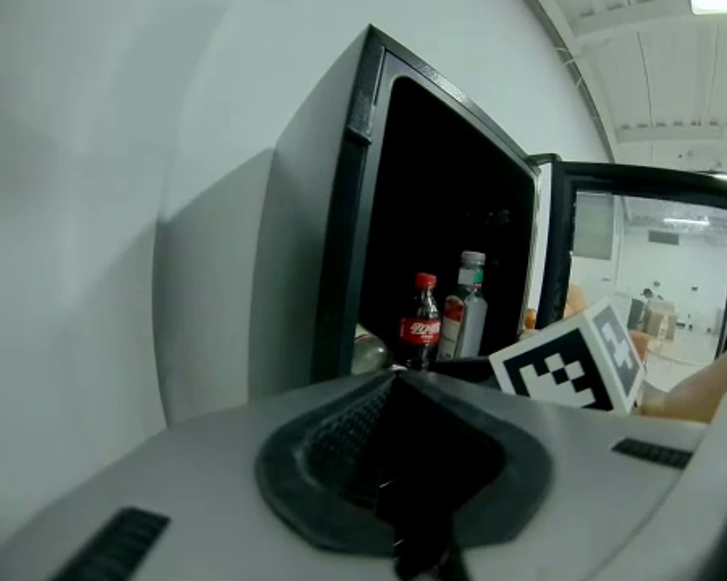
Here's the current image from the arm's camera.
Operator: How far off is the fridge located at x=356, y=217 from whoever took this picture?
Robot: Maybe 17.3 cm.
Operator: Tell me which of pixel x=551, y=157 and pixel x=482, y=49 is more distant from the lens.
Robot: It would be pixel x=482, y=49.
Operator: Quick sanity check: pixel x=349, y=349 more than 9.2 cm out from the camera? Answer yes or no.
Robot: yes
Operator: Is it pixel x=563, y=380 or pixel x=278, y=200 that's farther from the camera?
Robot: Pixel x=278, y=200.
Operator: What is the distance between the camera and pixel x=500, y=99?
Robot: Roughly 74.4 cm from the viewpoint.
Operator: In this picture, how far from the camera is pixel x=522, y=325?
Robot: That's 38.5 cm.
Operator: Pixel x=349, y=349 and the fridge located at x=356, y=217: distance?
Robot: Estimated: 10.3 cm.
